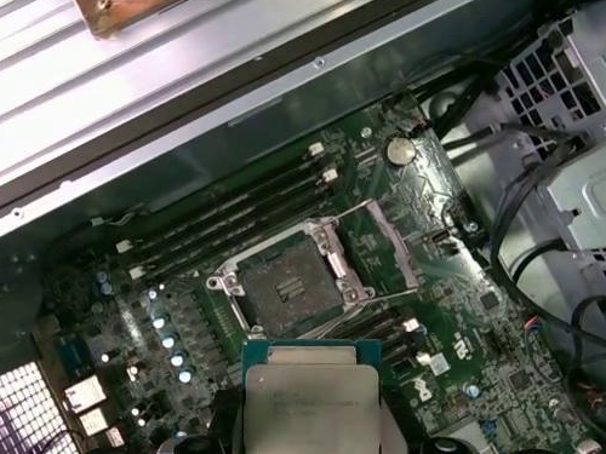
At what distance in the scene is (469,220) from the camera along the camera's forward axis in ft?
1.135

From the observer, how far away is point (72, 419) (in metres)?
0.299

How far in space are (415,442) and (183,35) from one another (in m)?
0.338

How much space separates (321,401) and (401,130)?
0.789 ft

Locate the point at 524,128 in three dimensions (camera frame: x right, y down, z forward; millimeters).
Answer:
(159, -71, 349)

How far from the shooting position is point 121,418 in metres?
0.324

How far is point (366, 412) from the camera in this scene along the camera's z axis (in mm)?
153

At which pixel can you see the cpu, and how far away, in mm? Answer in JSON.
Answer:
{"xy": [310, 420], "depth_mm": 152}

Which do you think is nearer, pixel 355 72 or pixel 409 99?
pixel 355 72

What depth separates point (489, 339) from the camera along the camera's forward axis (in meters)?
0.341

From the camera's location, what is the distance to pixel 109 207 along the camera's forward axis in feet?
0.920

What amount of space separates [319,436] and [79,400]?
0.709ft

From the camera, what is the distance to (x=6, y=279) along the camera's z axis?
258mm

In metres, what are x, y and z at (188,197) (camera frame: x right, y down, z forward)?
(-0.081, -0.021, 0.339)

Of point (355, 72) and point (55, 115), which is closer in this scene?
point (355, 72)

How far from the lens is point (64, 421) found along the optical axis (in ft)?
0.965

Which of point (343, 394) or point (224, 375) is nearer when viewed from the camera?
point (343, 394)

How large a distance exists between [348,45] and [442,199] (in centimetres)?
17.9
